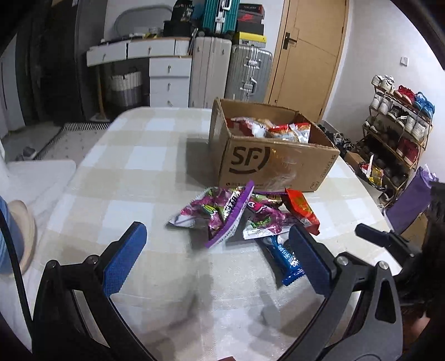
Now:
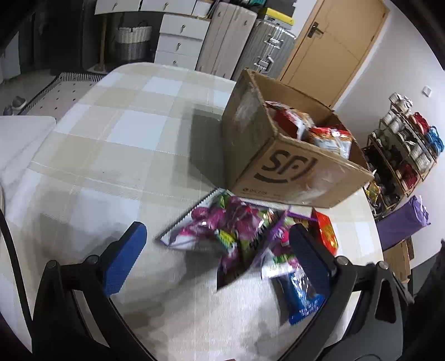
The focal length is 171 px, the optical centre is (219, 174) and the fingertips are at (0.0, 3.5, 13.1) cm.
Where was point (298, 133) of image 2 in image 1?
[256, 135]
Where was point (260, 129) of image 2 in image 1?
[224, 137]
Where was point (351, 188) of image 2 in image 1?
[321, 167]
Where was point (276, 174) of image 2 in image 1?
[244, 166]
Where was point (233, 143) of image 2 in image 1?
[215, 154]
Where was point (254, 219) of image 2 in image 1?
[226, 193]
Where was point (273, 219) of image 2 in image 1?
[240, 192]
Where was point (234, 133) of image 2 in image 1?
[214, 147]
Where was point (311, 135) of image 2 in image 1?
[271, 134]
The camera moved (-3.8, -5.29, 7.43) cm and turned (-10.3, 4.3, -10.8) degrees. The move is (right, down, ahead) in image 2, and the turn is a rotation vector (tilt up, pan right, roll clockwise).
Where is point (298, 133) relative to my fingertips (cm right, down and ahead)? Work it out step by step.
Same point in image 1: (256, 135)
Lens distortion: too large to triangulate
Estimated depth ≈ 18.0 cm
Right of the camera ≈ 9.3 cm
Down from the camera ≈ -4.7 cm
From the fingertips = (right, down, depth) − fingertips = (9.3, -4.7, 18.0) − (0.0, 3.5, 13.1) = (9.3, -8.2, 4.9) cm
Between the fingers? no
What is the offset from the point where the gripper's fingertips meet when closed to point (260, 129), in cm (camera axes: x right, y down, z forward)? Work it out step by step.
Same point in image 1: (224, 137)
Lens distortion: small
Without the rotation = (224, 137) rotated by (10.3, -4.3, 10.8) degrees = (221, 104)
Disparity in x = 221 − 260 = -39 px
Pixels from centre = 221 − 219 = 2 px
Depth = (focal length × move right − pixels from centre × move ahead) / disparity = (171 × (-3.8) − 2 × 7.43) / (-39) = (-649.8 − 14.86) / (-39) = -664.66 / (-39) = 17.0 cm
Right of the camera ≈ 4.4 cm
Down from the camera ≈ -4.7 cm
From the fingertips = (right, down, depth) − fingertips = (4.4, -4.7, 17.0) − (0.0, 3.5, 13.1) = (4.4, -8.2, 3.9) cm
Between the fingers? no
